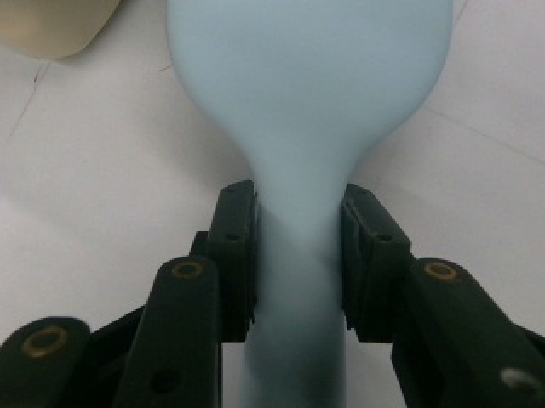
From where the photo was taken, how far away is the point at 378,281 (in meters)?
0.075

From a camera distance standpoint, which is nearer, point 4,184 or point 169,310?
point 169,310

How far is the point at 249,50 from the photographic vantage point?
0.083 meters

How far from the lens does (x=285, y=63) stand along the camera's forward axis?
0.083 meters

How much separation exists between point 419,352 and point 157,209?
0.290 feet

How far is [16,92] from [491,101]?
16.0 centimetres

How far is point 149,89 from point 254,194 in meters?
0.060

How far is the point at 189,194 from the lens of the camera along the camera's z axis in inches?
4.79

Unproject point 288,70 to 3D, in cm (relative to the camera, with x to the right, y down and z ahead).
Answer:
(0.4, -3.0, 8.3)

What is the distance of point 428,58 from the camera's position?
0.083 metres

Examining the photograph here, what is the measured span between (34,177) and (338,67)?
105mm

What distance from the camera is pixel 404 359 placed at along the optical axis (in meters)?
0.072

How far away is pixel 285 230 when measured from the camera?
90 mm

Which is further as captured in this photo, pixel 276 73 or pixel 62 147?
pixel 62 147

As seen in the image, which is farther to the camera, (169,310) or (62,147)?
(62,147)

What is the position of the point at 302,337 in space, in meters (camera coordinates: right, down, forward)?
(0.007, 0.032, 0.088)

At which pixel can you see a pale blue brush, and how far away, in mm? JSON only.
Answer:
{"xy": [310, 102], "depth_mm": 84}

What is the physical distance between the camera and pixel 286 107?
8.5cm
